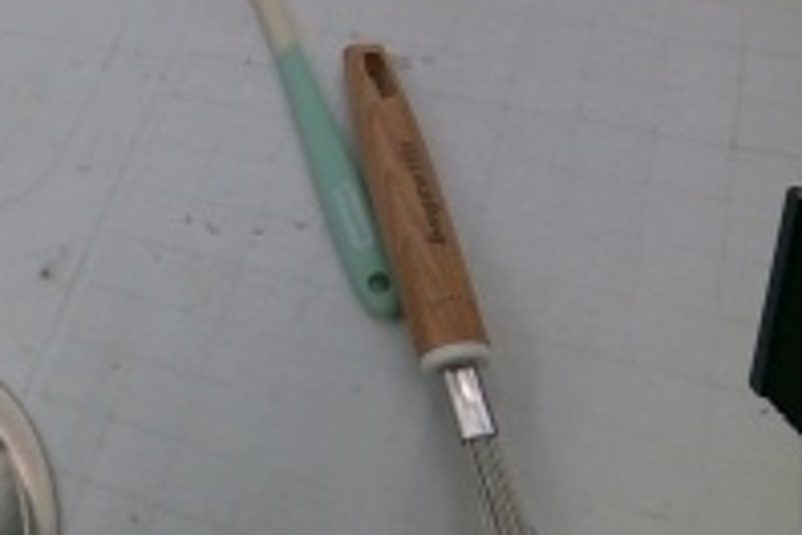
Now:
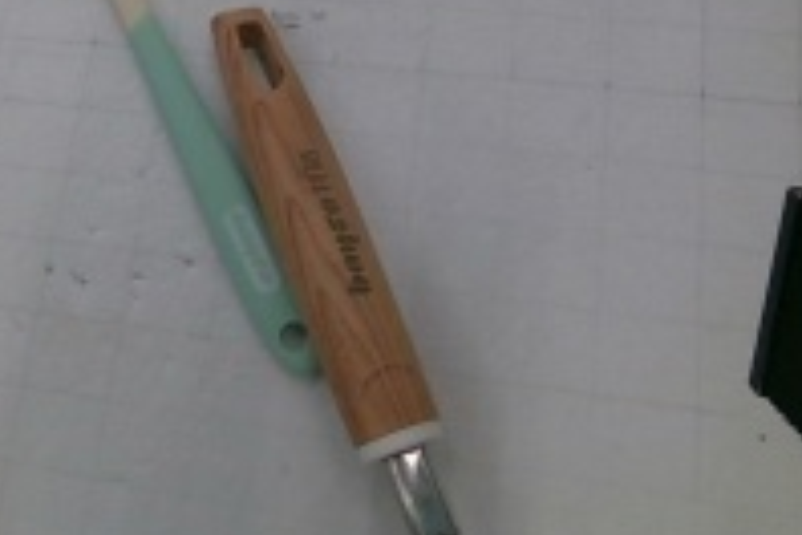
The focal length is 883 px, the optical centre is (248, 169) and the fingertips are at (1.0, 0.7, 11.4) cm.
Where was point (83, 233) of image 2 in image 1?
[219, 196]
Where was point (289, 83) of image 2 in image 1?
[399, 97]
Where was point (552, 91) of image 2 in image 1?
[609, 131]
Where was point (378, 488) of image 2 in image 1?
[433, 403]
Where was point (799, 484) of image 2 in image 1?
[794, 453]
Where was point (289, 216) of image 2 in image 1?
[387, 185]
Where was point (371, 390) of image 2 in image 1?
[437, 312]
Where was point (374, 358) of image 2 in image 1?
[442, 289]
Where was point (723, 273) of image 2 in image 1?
[740, 280]
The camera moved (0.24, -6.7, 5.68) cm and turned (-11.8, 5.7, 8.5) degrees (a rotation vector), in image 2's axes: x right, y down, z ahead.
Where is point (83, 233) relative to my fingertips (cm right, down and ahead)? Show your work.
Same point in image 1: (219, 196)
Lens distortion: small
Without the rotation = (219, 196) rotated by (11.8, -5.7, -8.5) degrees = (120, 23)
Parallax in y = 23 - 233 = -210 px
Pixels from centre = 23 - 169 = -146 px
Depth = (focal length * move down - pixels from centre * move ahead) / parallax = (883 * (-6.7) - (-146) * 5.68) / (-210) = (-5916.1 - (-829.28)) / (-210) = -5086.82 / (-210) = 24.2 cm
Right of the camera = (x - centre x) * depth / focal length = (83 - 248) * 24.2 / 883 = -4.5 cm
Down from the camera = (y - centre y) * depth / focal length = (233 - 169) * 24.2 / 883 = 1.8 cm
Offset = (right, down, depth) - fingertips = (-4.5, 1.8, 24.2) - (1.0, 0.7, 11.4) = (-5.5, 1.1, 12.8) cm
Would closing now pinch that exact spot? no
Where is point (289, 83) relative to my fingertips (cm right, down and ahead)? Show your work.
Same point in image 1: (399, 97)
Lens distortion: small
Without the rotation = (399, 97) rotated by (11.8, -5.7, -8.5) degrees = (288, -105)
Parallax in y = -105 - 83 = -188 px
Pixels from centre = -105 - 169 = -274 px
Depth = (focal length * move down - pixels from centre * move ahead) / parallax = (883 * (-6.7) - (-274) * 5.68) / (-188) = (-5916.1 - (-1556.32)) / (-188) = -4359.78 / (-188) = 23.2 cm
Right of the camera = (x - centre x) * depth / focal length = (289 - 248) * 23.2 / 883 = 1.1 cm
Down from the camera = (y - centre y) * depth / focal length = (83 - 169) * 23.2 / 883 = -2.3 cm
Offset = (right, down, depth) - fingertips = (1.1, -2.3, 23.2) - (1.0, 0.7, 11.4) = (0.1, -3.0, 11.8) cm
Would closing now pinch that exact spot? no
